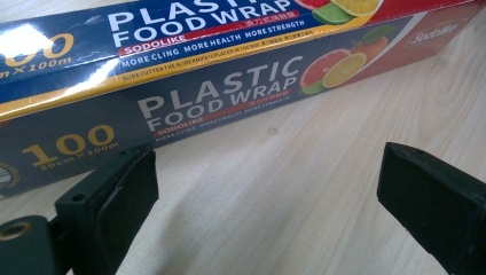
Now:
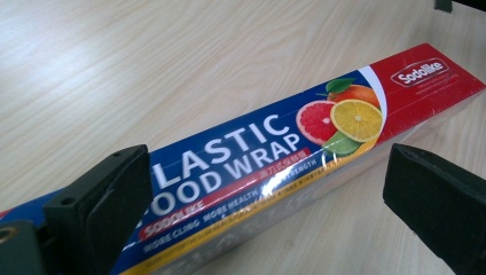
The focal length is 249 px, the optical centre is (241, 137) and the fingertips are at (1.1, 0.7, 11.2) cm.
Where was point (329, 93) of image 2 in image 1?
out of view
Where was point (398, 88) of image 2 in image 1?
out of view
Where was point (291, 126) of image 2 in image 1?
out of view
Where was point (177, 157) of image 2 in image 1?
[164, 5]
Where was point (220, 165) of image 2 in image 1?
[207, 14]
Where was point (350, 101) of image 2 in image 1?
out of view
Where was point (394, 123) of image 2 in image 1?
[392, 6]
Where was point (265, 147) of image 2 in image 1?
[254, 5]
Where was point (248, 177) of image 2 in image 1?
[233, 23]
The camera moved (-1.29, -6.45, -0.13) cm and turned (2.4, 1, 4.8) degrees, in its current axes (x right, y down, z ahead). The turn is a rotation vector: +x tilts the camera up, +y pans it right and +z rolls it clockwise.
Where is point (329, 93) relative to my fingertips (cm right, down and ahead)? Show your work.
Same point in image 1: out of view, so can't triangulate
Estimated depth: about 14.7 cm
Right of the camera = (x - centre x) * depth / focal length = (329 - 241) * 14.7 / 249 = 5.2 cm
Down from the camera = (y - centre y) * depth / focal length = (93 - 137) * 14.7 / 249 = -2.6 cm
From the fingertips = (right, down, depth) - fingertips = (5.2, -2.6, 14.7) - (1.1, 0.7, 11.2) = (4.1, -3.3, 3.5) cm
Would the fingertips close on that exact spot? no
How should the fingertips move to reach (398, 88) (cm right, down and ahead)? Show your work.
Same point in image 1: out of view, so can't triangulate
Estimated depth: about 15.4 cm
Right of the camera = (x - centre x) * depth / focal length = (398 - 241) * 15.4 / 249 = 9.7 cm
Down from the camera = (y - centre y) * depth / focal length = (88 - 137) * 15.4 / 249 = -3.0 cm
From the fingertips = (right, down, depth) - fingertips = (9.7, -3.0, 15.4) - (1.1, 0.7, 11.2) = (8.6, -3.7, 4.2) cm
Would the fingertips close on that exact spot? no
